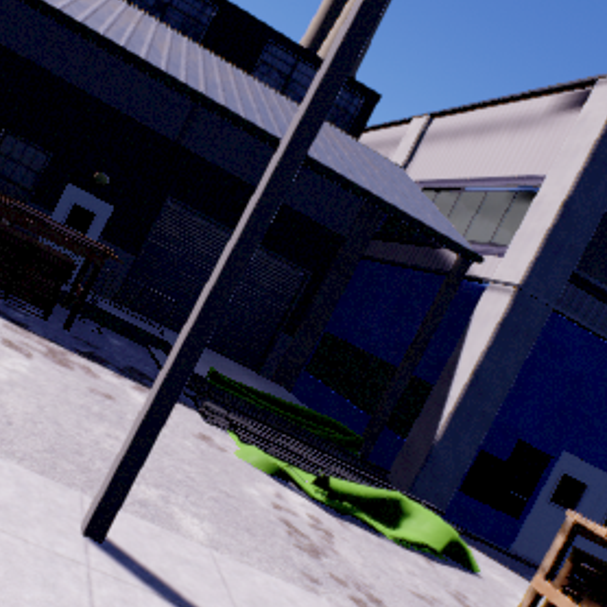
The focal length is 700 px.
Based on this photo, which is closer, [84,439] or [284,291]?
[84,439]

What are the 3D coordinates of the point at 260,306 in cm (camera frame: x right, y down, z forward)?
(-143, 6, 2184)

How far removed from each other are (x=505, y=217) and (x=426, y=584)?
9.95 m

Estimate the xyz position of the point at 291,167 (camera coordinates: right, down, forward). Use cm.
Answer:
(-12, -104, 529)

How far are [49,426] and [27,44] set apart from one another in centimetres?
1437

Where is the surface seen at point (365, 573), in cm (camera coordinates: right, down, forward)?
(69, 330, 905)

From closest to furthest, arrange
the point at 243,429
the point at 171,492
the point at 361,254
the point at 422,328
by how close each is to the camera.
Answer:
the point at 171,492 < the point at 243,429 < the point at 422,328 < the point at 361,254

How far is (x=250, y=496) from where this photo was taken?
31.0ft

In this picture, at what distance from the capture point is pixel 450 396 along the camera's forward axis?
15659 millimetres

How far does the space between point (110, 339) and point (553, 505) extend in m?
10.6

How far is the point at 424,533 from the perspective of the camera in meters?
12.2

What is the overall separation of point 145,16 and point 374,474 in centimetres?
1330

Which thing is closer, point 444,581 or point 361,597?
point 361,597

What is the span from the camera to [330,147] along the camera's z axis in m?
17.7

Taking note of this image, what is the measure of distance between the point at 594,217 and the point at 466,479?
20.1 feet

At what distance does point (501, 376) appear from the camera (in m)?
15.7

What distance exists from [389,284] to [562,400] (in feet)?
18.7

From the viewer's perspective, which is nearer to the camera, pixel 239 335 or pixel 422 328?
pixel 422 328

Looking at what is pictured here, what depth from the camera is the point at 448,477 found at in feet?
51.3

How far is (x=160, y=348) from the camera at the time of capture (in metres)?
17.6

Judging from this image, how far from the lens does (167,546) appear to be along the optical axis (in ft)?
19.3

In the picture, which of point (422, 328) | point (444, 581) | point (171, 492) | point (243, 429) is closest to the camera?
point (171, 492)

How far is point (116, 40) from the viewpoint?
1355 cm
